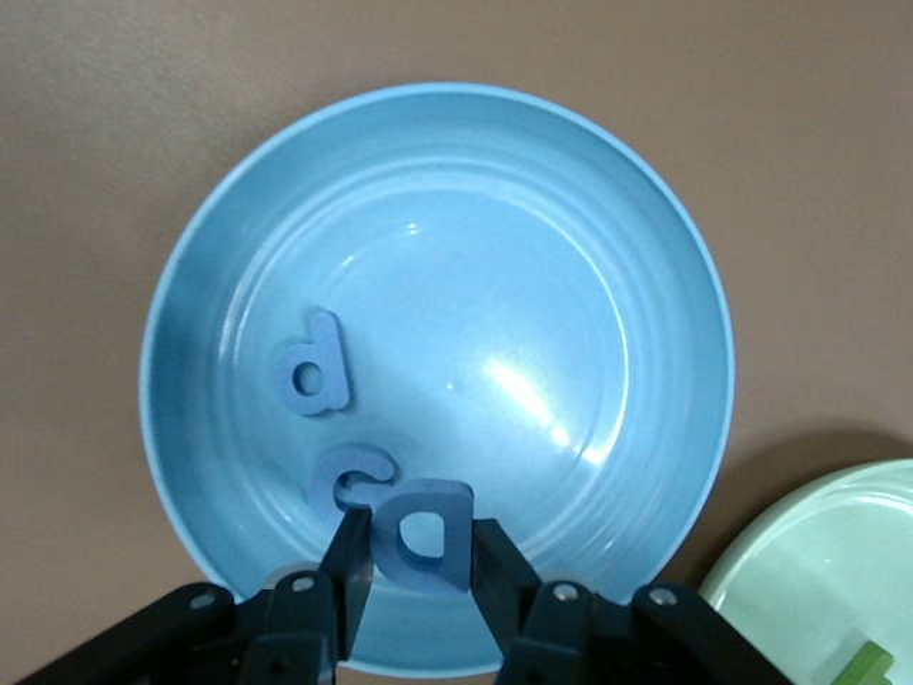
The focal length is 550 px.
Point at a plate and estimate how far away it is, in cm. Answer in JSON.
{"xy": [518, 281], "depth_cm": 20.5}
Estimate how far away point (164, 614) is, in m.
0.10
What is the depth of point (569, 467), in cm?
21.5
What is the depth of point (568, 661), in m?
0.09
